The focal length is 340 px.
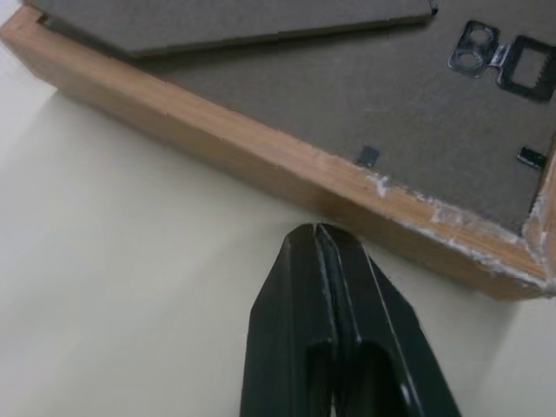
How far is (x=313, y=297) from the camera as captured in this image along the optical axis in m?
0.061

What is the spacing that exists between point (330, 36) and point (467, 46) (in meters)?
0.041

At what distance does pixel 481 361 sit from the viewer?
9.6 cm

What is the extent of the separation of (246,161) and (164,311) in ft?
0.159

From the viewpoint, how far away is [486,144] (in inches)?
3.58

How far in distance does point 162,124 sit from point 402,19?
0.074 meters

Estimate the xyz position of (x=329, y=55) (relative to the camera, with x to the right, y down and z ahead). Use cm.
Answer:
(1.4, -4.3, 9.5)

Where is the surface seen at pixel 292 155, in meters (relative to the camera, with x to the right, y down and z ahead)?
(0.003, -0.013, 0.082)

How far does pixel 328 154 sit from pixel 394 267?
41mm

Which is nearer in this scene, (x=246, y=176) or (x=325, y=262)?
(x=325, y=262)

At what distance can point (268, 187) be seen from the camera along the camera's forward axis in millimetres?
96

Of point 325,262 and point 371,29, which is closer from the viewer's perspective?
point 325,262

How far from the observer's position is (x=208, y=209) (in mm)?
104

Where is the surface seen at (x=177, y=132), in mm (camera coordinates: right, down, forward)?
(-27, -21, 91)

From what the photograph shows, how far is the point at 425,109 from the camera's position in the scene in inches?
3.68

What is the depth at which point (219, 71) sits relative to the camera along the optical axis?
9.2cm

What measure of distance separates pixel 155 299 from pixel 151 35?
0.232 ft

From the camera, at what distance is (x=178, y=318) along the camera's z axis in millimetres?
95

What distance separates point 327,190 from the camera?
0.270 feet
